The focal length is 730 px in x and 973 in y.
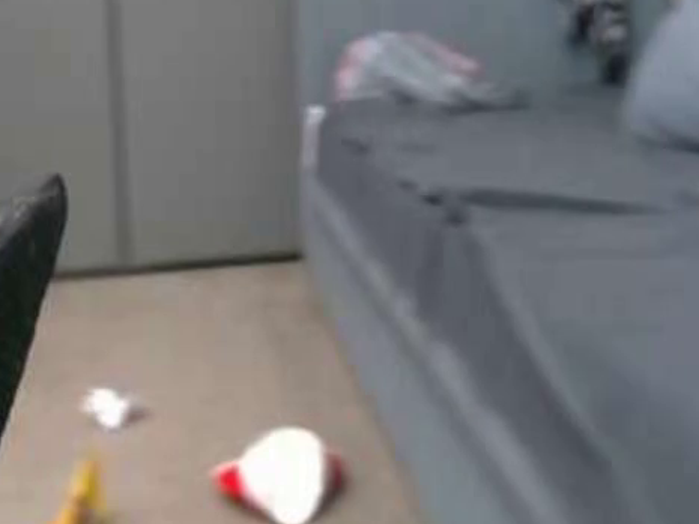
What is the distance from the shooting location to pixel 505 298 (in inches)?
21.75

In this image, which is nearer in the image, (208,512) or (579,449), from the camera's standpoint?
(579,449)

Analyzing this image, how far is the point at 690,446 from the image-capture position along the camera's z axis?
358 millimetres

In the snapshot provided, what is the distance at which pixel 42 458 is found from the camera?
100.0 cm

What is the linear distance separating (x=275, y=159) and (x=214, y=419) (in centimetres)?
74.0

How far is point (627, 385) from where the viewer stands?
0.41 meters

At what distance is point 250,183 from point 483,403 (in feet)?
3.97

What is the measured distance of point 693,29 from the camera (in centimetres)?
94.3

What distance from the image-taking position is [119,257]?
5.634 ft

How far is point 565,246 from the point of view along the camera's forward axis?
21.07 inches

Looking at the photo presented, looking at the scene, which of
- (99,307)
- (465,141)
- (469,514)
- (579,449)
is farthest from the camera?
(99,307)

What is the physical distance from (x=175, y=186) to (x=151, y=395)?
0.63 m

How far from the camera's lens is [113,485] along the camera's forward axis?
941 millimetres

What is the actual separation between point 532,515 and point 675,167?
1.354 feet

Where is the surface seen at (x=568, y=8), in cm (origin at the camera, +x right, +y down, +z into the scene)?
(46.6, -40.8, 154.5)

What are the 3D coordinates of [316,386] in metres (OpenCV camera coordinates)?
(-0.055, 0.148, 1.185)

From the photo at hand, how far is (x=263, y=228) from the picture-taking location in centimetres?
177.3

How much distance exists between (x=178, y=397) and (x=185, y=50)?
71.3 centimetres

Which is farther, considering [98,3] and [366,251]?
[98,3]

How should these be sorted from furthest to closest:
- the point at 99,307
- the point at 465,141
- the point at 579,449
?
the point at 99,307 → the point at 465,141 → the point at 579,449

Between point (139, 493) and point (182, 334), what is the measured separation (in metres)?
0.46

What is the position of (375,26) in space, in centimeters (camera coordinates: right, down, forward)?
(5.1, -37.0, 150.2)

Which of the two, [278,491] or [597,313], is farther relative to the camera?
[278,491]
